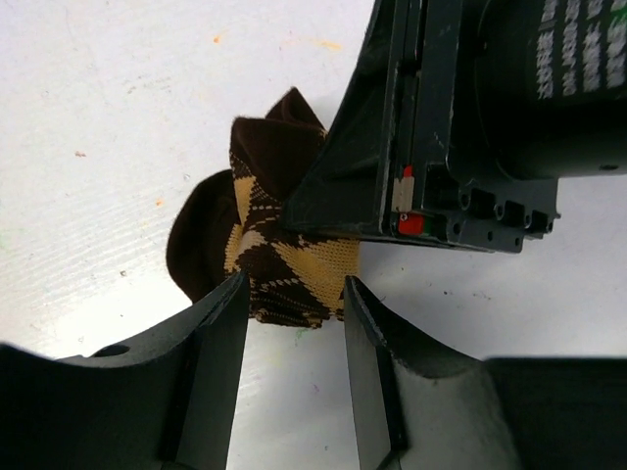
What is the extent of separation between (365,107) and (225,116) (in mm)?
115

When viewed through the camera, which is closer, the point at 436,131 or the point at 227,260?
the point at 436,131

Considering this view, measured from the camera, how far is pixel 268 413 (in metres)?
0.20

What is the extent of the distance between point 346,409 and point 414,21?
0.18 metres

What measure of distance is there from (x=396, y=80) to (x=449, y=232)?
47 millimetres

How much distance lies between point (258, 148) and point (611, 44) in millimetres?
131

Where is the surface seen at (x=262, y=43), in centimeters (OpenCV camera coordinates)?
(-3.1, -12.2, 23.9)

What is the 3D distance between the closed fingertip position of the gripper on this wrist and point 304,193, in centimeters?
4.0

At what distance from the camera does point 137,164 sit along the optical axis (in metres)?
0.22

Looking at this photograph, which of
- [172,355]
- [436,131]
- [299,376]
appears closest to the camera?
[172,355]

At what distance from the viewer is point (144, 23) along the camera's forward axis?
0.788 ft

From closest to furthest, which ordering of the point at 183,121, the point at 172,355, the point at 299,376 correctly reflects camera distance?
the point at 172,355 → the point at 299,376 → the point at 183,121

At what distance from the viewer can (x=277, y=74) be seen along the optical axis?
0.23 meters

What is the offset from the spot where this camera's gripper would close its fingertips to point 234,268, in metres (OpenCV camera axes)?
(-0.033, -0.002, 0.046)

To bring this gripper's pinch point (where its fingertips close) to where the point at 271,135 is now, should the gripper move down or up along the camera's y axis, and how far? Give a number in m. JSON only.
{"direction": "up", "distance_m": 0.064}

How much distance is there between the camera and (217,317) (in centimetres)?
9.8

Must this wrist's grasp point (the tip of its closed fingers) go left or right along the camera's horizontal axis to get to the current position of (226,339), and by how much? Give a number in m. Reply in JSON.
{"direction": "left", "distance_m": 0.018}

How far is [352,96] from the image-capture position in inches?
5.59

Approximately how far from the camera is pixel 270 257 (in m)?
0.18

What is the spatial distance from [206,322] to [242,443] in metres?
0.13

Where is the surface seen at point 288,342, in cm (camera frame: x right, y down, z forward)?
(-1.3, 5.6, 20.7)

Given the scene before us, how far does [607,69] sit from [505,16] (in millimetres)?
28

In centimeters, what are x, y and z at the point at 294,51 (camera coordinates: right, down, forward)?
(-1.1, -11.7, 23.9)

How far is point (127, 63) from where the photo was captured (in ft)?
0.77

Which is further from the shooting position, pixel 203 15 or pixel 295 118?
pixel 203 15

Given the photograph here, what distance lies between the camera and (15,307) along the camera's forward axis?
0.21 m

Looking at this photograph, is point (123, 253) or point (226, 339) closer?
point (226, 339)
